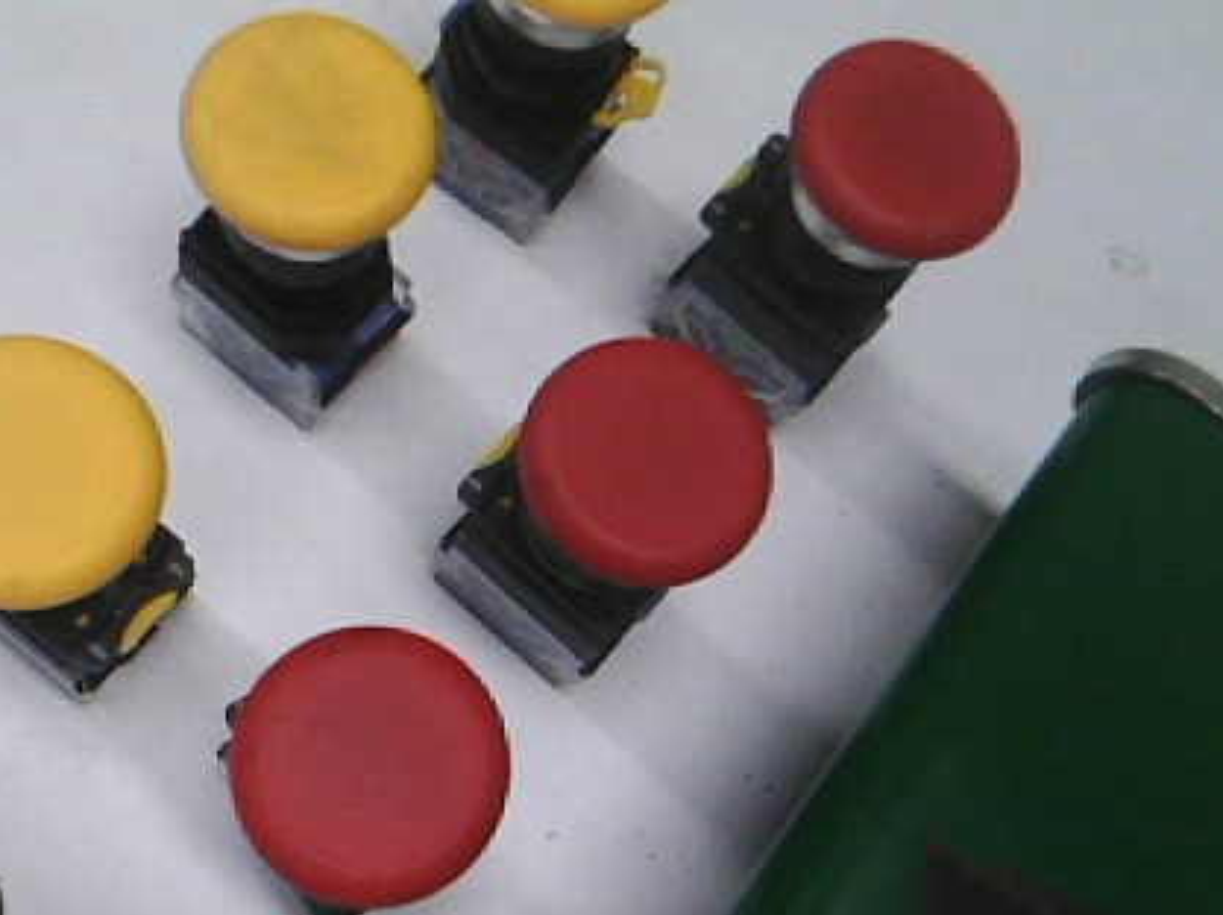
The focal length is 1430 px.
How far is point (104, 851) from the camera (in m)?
0.257
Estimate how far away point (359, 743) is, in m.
0.194
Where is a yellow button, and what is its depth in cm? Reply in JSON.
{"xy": [19, 447], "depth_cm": 19.6}
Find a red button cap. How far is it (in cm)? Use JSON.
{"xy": [904, 139], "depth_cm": 22.9}
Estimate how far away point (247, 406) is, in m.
0.279
